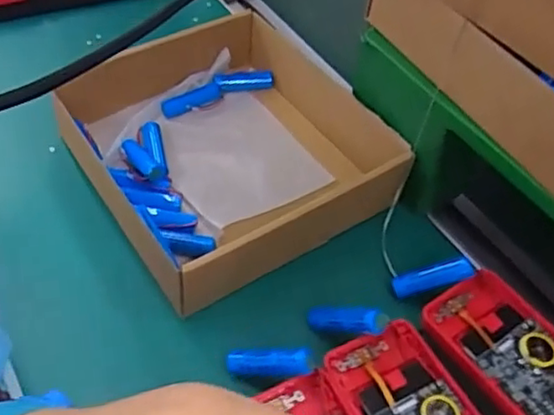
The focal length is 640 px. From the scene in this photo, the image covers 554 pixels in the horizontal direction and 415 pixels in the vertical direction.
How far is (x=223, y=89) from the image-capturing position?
21.07 inches

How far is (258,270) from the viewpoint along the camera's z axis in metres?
0.420

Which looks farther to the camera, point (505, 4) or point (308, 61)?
point (308, 61)

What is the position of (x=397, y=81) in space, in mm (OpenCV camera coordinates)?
(82, -87, 440)

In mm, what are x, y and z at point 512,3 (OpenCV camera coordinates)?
(121, -106, 332)

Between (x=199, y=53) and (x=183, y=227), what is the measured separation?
0.549 ft

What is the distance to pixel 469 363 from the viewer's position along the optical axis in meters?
0.393

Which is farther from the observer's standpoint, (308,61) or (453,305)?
(308,61)

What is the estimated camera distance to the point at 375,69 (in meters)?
0.446

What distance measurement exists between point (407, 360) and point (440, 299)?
48mm

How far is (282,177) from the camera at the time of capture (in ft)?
1.559

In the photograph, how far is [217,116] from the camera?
20.39 inches

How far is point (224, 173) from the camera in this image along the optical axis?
1.577 ft

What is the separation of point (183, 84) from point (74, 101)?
0.092 metres

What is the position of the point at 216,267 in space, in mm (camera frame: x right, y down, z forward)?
(-36, 35, 382)

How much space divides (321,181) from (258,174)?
4.7cm

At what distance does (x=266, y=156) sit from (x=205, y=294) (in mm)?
129

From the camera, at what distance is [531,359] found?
396 mm

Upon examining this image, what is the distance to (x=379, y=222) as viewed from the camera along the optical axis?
0.469m

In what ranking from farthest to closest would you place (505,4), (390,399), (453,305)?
(453,305)
(390,399)
(505,4)

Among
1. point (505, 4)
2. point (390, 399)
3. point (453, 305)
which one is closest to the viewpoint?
point (505, 4)

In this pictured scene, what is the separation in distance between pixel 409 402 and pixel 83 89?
1.056 ft

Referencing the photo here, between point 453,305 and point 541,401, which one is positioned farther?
point 453,305
